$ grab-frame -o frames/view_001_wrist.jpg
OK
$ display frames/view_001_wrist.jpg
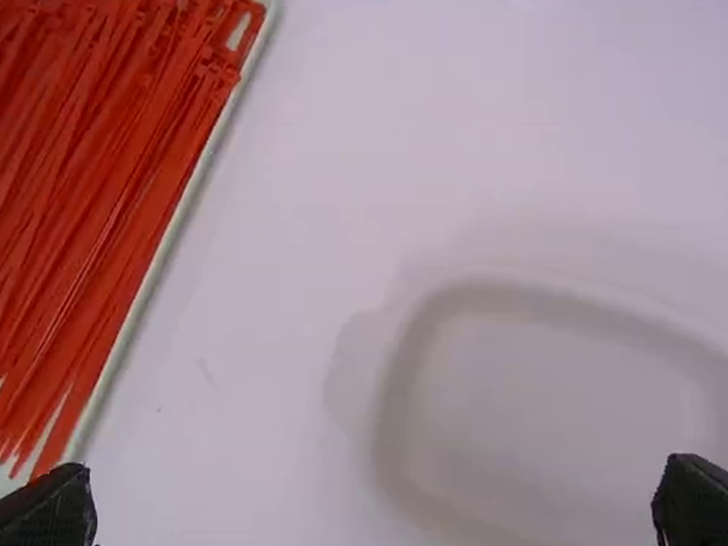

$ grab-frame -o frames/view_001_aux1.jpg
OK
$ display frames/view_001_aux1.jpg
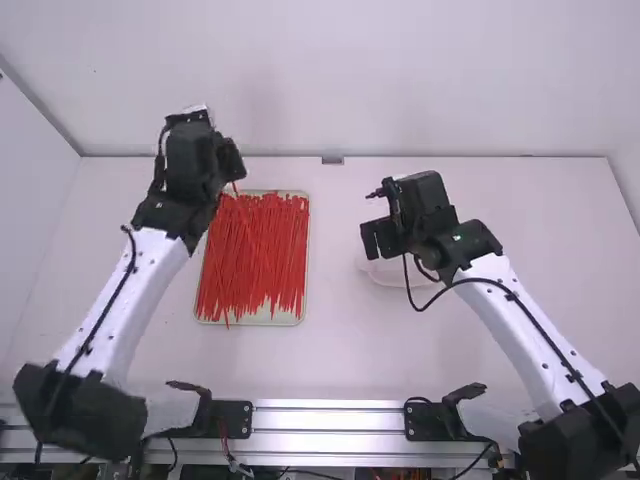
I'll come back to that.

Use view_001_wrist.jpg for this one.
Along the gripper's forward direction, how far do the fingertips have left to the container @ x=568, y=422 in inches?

7.0 inches

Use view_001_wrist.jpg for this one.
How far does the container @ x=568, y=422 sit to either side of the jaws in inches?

right by 4.0 inches

